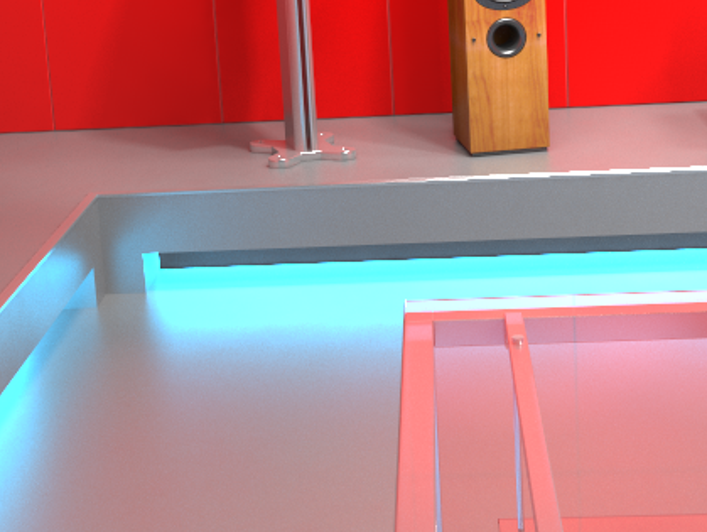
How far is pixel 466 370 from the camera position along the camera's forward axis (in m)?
1.18

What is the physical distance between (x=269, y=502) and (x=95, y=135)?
198 centimetres

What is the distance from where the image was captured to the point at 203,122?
14.2 ft

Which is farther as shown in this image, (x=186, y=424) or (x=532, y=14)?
(x=532, y=14)

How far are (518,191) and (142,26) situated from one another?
1334mm

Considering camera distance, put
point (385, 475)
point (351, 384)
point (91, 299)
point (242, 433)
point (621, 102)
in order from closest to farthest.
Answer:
point (385, 475), point (242, 433), point (351, 384), point (91, 299), point (621, 102)

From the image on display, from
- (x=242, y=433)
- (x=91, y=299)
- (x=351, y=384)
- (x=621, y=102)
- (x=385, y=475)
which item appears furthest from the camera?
(x=621, y=102)

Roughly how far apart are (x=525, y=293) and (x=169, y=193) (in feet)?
2.88

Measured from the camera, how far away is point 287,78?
382 cm

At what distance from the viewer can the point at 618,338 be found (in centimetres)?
123

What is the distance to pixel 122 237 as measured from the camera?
363 centimetres

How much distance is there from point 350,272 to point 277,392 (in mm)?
777

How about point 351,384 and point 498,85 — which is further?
point 498,85

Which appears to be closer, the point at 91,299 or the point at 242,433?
the point at 242,433

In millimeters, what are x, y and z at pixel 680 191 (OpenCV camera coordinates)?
(768, -176, 3528)

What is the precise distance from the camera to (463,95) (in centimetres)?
378

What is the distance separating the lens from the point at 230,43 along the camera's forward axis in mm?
4270

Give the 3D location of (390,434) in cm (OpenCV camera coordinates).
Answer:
(7, 31, 278)

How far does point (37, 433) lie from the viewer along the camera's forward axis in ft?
9.44

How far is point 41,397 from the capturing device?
3049 mm

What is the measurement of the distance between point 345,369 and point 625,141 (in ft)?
3.78

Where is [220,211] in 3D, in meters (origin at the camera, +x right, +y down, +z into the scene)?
(-0.32, -0.13, 3.60)

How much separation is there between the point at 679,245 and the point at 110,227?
55.6 inches
